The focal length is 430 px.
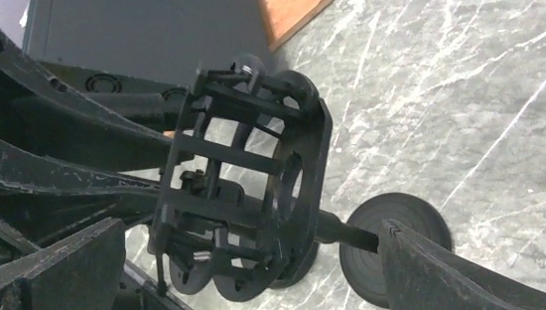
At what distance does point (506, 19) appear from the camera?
415mm

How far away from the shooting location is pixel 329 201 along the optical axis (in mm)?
487

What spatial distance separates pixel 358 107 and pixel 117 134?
0.331 m

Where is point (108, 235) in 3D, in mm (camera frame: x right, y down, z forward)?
(-52, 25, 133)

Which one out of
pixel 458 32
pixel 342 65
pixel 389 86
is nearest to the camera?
pixel 458 32

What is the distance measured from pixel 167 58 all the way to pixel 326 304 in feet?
1.066

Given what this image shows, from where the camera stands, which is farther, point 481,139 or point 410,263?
point 481,139

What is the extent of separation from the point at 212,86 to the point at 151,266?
0.571 metres

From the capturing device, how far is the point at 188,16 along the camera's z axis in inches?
22.06

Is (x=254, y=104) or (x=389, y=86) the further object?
(x=389, y=86)

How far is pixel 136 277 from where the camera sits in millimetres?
687

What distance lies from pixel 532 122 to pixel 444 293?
33.8 cm

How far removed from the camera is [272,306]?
49.1 centimetres

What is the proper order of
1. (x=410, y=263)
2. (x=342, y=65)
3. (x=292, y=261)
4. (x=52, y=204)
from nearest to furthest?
1. (x=410, y=263)
2. (x=292, y=261)
3. (x=52, y=204)
4. (x=342, y=65)

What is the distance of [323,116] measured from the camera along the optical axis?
0.563 ft

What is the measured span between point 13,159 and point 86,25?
34.4 centimetres

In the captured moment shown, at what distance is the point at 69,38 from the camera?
0.447 meters

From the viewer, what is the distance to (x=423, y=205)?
1.309 ft

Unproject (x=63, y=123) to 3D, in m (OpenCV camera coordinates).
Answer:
(-0.105, -0.016, 0.213)

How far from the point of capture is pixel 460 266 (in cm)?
9.6

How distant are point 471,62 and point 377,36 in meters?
0.124

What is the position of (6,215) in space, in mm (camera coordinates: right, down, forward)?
(-117, 26, 185)
